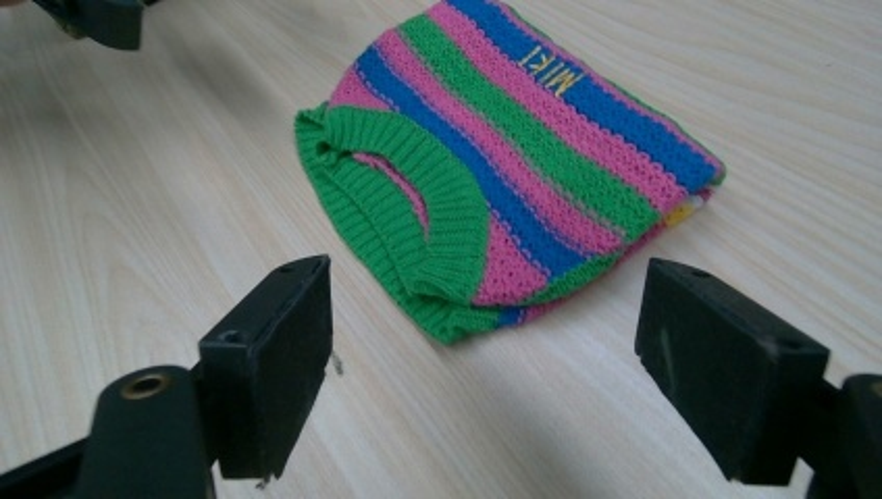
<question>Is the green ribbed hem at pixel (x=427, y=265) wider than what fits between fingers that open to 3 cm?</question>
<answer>Yes</answer>
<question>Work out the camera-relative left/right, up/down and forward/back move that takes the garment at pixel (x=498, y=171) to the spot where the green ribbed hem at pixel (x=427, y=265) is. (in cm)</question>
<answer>2.9 cm to the left, 3.8 cm down, 1.4 cm back</answer>
